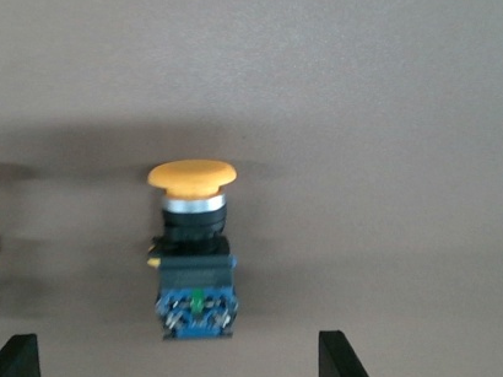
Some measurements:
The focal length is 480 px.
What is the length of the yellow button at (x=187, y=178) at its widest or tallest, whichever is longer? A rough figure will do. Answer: I'd say 4 cm.
